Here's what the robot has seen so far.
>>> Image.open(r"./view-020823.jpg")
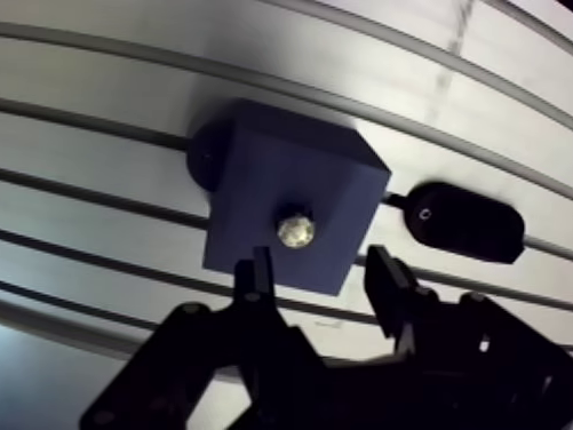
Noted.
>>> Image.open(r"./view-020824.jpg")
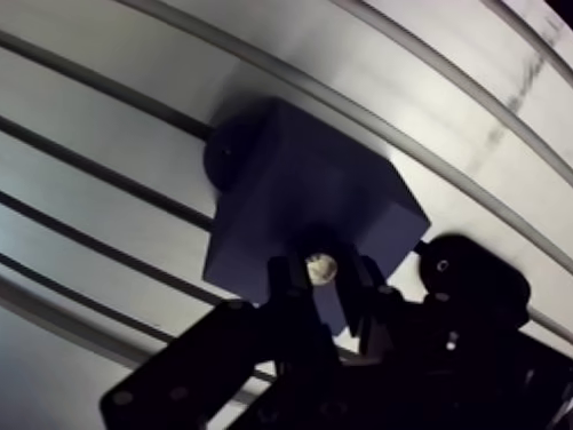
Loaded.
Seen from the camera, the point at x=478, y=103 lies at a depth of 23.3 cm.
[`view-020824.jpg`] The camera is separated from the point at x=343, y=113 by 23.6 cm.
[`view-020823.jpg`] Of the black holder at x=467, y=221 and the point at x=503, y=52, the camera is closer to the point at x=503, y=52.
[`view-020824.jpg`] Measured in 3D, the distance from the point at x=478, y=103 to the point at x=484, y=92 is 1.0 cm.
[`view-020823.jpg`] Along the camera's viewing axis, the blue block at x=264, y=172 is 19.7 cm out.
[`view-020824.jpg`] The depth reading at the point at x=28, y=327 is 27.7 cm.
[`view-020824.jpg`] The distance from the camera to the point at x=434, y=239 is 27.2 cm.
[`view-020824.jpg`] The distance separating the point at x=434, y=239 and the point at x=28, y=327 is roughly 29.4 cm.
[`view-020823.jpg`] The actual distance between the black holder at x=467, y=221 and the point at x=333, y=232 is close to 12.4 cm.
